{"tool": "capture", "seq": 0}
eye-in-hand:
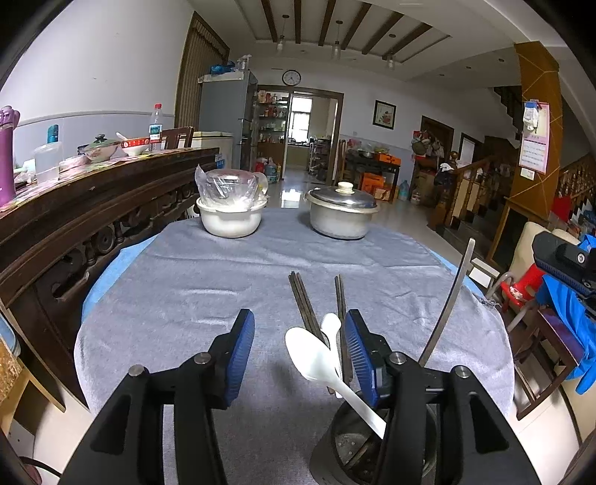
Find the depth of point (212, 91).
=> approximately 2.26 m
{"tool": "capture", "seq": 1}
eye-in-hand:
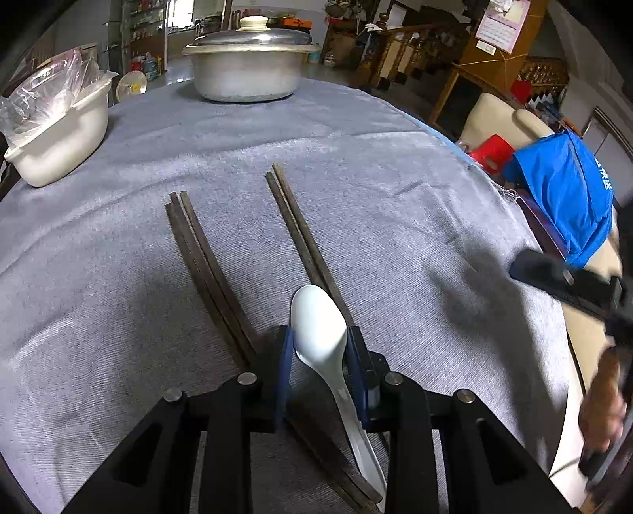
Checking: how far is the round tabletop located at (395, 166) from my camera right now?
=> approximately 0.25 m
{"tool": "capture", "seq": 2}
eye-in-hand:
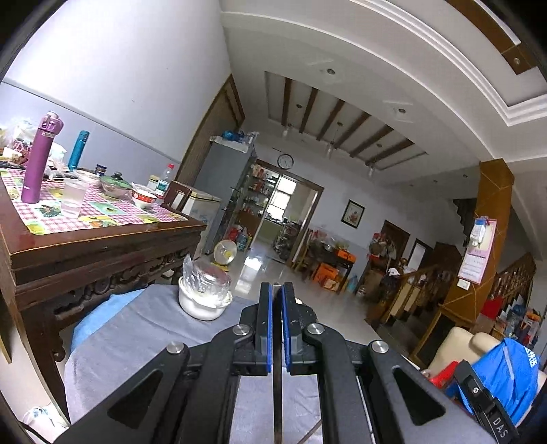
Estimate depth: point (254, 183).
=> approximately 4.91 m
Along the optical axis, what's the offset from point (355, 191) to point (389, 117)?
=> approximately -2.72 m
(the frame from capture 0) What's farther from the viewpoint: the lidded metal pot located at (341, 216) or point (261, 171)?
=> point (261, 171)
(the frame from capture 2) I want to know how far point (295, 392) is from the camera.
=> approximately 0.43 m
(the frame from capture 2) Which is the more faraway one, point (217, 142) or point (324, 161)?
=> point (324, 161)
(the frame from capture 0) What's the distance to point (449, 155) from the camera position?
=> approximately 4.17 m
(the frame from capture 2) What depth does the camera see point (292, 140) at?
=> approximately 4.51 m
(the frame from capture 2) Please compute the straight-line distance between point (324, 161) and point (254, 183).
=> approximately 1.78 m
